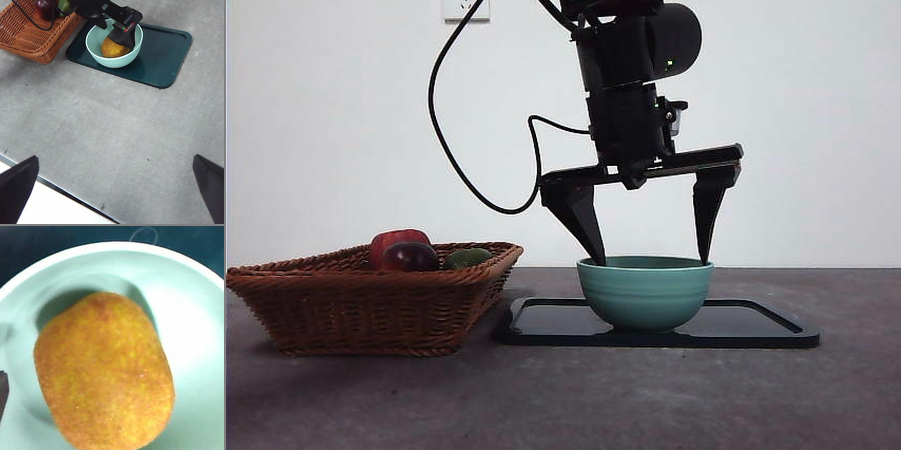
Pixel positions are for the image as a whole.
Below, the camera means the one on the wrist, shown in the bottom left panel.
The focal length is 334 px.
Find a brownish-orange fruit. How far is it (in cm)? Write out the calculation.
Location: (104, 372)
Edge pixels: (74, 304), (135, 449)
Size in the image = √((135 - 74)² + (449 - 304)²) = 157 px
Physical size ≈ 6.8 cm
Distance = focal length × physical size / size in the image = 334 × 6.8 / 157 = 14.5 cm
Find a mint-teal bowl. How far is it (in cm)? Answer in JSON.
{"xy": [209, 334], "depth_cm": 16.6}
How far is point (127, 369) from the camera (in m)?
0.139
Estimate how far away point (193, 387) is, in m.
0.175
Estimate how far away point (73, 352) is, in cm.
13.5
